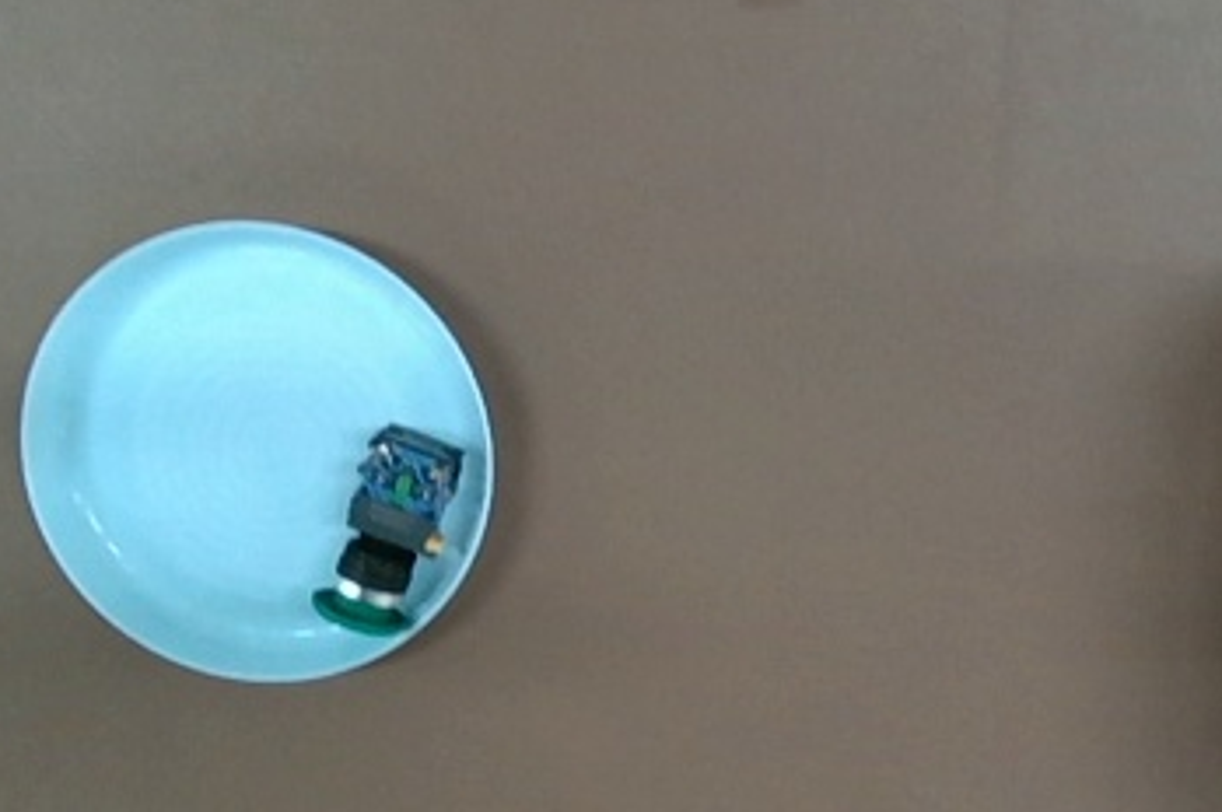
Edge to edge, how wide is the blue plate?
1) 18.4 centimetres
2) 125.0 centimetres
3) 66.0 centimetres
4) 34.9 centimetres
1)
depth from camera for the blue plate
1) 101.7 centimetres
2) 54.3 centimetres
2)
